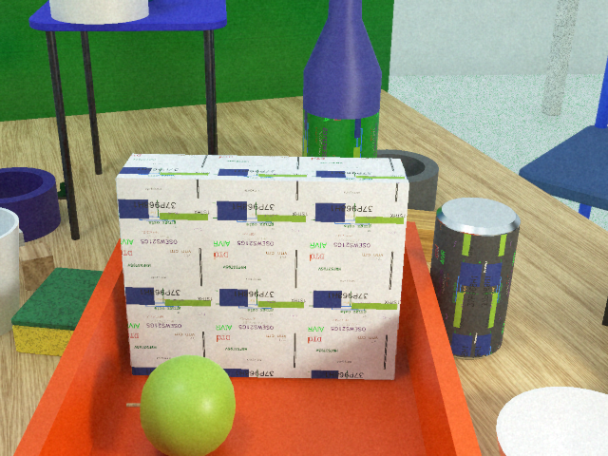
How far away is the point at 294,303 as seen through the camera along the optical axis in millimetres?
584

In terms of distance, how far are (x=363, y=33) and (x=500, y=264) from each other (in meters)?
0.261

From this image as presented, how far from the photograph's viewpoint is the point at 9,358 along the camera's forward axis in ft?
2.088

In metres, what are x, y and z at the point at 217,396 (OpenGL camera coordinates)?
(-0.057, -0.110, -0.506)

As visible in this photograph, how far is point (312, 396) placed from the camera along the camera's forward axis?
1.949 feet

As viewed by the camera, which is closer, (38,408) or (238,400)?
(38,408)

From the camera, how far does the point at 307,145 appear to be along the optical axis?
76.8 cm

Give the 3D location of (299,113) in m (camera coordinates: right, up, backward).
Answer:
(-0.007, 0.183, -1.243)

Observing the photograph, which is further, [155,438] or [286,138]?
[286,138]

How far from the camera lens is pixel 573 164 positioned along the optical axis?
5.171ft

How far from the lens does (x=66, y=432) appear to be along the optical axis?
47.9 centimetres

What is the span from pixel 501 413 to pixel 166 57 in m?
0.882

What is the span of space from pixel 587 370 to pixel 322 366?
22.0 cm

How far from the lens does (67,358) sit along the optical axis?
1.678ft

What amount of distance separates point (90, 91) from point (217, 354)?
0.477 meters

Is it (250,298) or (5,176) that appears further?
(5,176)

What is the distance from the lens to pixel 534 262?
2.632ft
